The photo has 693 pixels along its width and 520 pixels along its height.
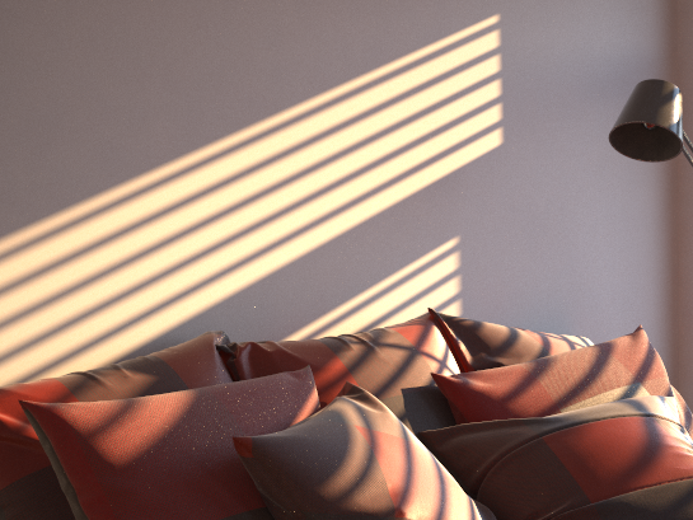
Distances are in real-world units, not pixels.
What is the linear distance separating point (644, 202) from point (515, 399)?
1.44 meters

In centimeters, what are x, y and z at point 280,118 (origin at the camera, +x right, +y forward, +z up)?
(-17, 294, 36)

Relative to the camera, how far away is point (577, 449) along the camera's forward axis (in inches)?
92.9

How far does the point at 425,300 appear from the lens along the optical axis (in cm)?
324

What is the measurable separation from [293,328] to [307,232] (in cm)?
26

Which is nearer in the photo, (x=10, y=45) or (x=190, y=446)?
(x=190, y=446)

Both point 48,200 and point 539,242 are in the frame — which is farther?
point 539,242

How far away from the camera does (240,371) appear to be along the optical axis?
8.43ft

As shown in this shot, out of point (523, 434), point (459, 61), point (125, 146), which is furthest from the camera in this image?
point (459, 61)

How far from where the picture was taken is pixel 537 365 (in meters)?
2.80

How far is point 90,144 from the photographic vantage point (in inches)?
103

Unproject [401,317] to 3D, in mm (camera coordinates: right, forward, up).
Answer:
(155, 3187, -162)

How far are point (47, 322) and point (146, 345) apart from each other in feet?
0.83

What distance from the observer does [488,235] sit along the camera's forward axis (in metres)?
3.41

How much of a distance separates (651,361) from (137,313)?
1331 millimetres

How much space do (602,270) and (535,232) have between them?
0.35 m

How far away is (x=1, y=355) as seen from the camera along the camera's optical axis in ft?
8.09

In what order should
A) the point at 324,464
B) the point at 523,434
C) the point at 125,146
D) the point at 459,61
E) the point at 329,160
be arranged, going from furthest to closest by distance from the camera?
1. the point at 459,61
2. the point at 329,160
3. the point at 125,146
4. the point at 523,434
5. the point at 324,464

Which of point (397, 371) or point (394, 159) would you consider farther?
point (394, 159)

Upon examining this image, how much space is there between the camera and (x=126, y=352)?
2.65m

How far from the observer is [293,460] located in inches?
79.2

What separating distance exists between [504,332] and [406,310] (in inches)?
11.8

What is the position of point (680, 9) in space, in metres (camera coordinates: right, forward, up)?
(1.14, 3.97, 0.85)
